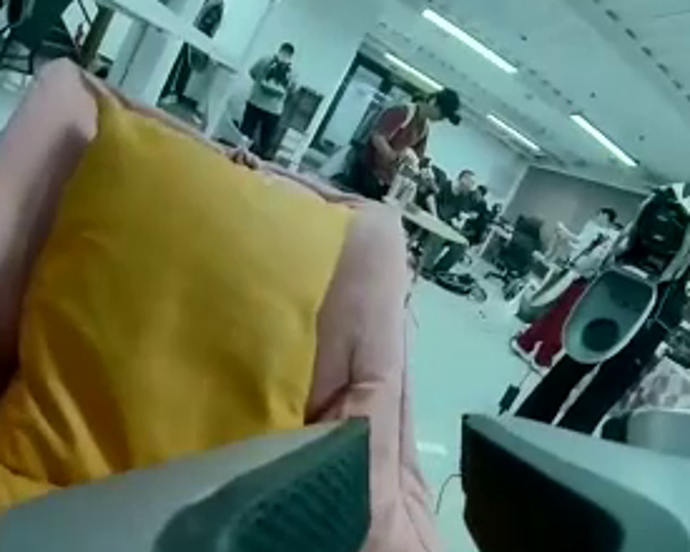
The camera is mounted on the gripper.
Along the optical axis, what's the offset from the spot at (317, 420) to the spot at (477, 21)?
291.3 centimeters
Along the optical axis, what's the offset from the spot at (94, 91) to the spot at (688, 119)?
199.1 centimeters
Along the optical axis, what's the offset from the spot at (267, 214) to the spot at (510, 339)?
269.6 centimeters
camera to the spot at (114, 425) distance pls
35.5 centimeters
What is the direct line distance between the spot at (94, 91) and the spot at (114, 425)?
45.0 centimeters
